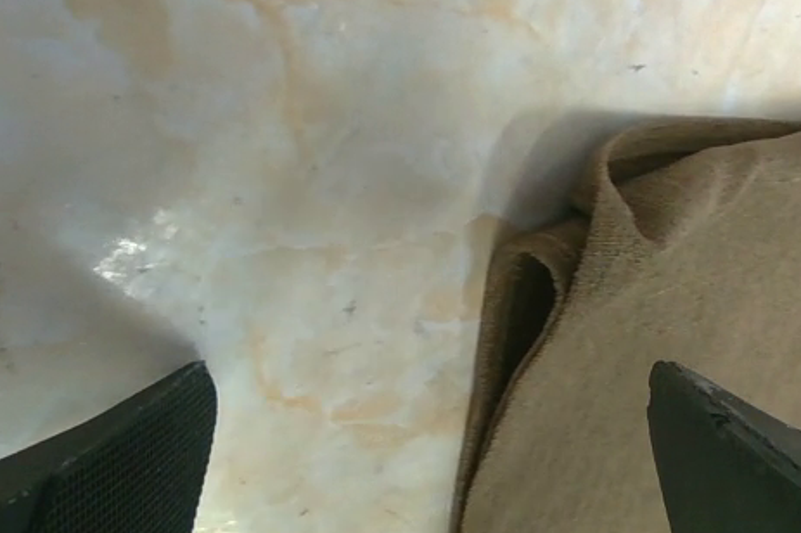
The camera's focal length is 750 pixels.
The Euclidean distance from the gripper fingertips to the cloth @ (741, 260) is 12.9 cm.
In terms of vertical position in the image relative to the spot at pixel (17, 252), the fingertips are further down.
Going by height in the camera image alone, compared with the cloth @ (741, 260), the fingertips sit lower.
